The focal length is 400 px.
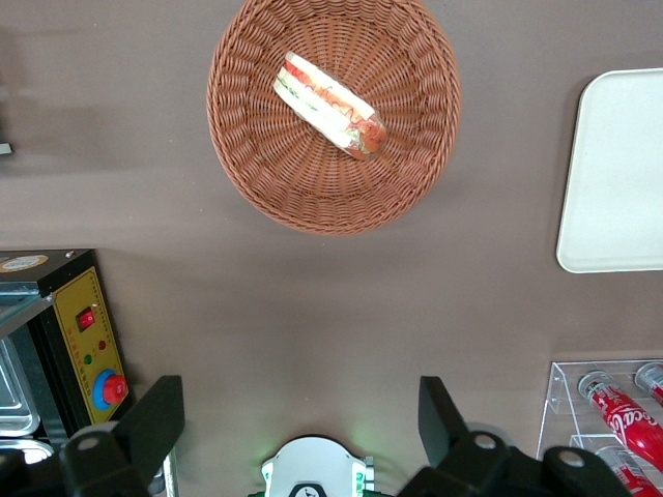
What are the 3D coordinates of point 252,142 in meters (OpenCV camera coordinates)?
(-0.106, -0.145, 0.520)

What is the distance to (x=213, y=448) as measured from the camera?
0.726 meters

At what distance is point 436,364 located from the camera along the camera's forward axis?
64.6cm

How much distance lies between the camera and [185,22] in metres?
0.482

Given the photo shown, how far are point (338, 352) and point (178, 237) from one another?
30.1 centimetres

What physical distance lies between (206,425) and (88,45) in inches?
23.82

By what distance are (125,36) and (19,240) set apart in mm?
339

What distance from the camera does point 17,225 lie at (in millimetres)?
581

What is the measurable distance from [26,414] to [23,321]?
178 millimetres

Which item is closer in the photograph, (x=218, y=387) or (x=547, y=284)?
(x=547, y=284)

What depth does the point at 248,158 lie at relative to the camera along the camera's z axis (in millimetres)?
514

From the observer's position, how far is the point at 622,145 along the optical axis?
1.685ft

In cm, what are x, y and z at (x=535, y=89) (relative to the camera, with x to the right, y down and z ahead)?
(24.9, -20.4, 49.5)

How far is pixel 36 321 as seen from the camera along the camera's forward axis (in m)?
0.485

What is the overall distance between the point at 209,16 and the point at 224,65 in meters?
0.079

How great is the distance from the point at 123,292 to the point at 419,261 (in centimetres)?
45.1

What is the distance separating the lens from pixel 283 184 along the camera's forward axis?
0.536 metres

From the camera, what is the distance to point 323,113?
1.382 feet

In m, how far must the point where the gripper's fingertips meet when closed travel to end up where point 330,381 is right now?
0.526

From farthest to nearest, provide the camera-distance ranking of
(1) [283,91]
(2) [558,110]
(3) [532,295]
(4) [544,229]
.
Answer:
1. (3) [532,295]
2. (4) [544,229]
3. (2) [558,110]
4. (1) [283,91]

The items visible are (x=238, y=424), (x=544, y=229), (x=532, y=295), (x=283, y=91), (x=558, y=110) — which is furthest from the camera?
(x=238, y=424)

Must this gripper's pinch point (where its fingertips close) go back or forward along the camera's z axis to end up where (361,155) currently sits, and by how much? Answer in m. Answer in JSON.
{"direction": "forward", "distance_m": 0.354}

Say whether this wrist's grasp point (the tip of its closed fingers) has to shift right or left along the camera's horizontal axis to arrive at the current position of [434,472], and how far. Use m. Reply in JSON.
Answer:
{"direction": "right", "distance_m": 0.034}

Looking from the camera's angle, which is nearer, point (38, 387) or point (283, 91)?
point (283, 91)

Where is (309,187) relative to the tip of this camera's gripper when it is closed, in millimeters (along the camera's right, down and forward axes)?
(-22, -141, 376)

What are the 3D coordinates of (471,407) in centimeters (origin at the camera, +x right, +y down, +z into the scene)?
(23.2, 25.9, 67.5)

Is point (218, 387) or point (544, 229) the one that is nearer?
point (544, 229)
